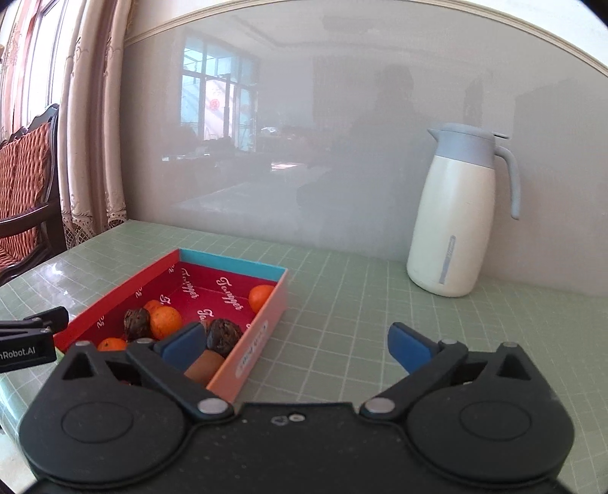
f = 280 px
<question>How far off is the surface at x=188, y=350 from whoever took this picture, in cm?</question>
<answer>10.8 centimetres</answer>
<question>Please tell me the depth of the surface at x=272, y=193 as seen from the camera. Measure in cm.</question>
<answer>57.2 centimetres</answer>
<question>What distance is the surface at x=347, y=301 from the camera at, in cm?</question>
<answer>39.2 centimetres</answer>
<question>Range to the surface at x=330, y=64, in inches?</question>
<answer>17.4 inches</answer>
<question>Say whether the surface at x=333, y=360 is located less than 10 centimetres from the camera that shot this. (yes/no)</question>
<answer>no</answer>
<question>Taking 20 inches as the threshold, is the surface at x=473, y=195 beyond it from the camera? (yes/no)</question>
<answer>no</answer>
